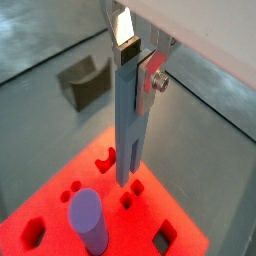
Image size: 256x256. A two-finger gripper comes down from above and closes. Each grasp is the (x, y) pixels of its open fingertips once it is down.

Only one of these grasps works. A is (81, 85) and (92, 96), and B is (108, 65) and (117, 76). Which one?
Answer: A

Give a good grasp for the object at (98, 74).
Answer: [[92, 75], [116, 76]]

